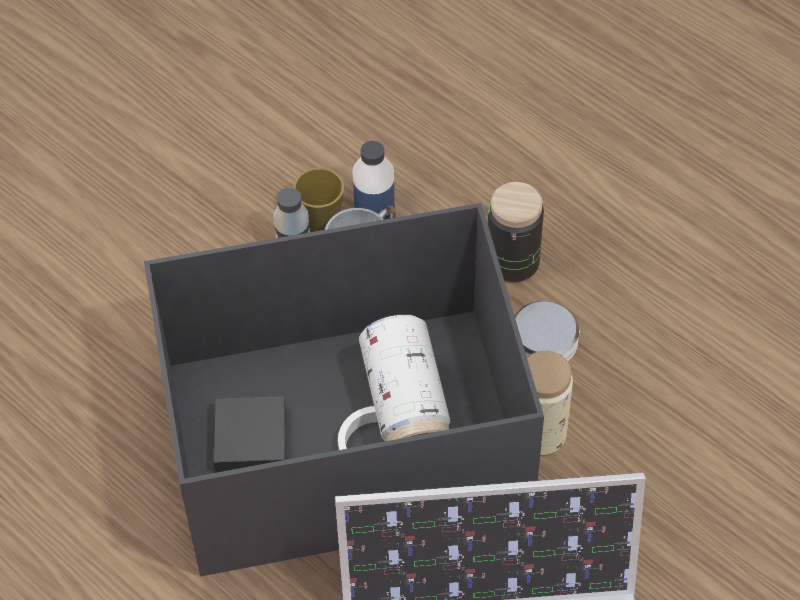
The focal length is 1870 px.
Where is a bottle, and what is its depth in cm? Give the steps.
Pixel: (373, 179)
Opposite edges: (353, 178), (393, 176)
Size in the image = sqrt((393 - 353)^2 + (178 - 176)^2) = 40 px
Actual size ≈ 5.2 cm
Depth = focal length * actual size / size in the image = 1870 * 5.2 / 40 = 243.1 cm
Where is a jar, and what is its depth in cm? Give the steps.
Pixel: (403, 377)
Opposite edges: (369, 384), (436, 369)
Size in the image = sqrt((436 - 369)^2 + (384 - 369)^2) = 69 px
Actual size ≈ 8.1 cm
Depth = focal length * actual size / size in the image = 1870 * 8.1 / 69 = 219.5 cm
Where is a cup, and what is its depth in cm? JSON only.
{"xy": [320, 195], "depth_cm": 244.6}
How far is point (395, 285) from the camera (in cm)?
229.4
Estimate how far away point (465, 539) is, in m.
2.048
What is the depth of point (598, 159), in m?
2.519
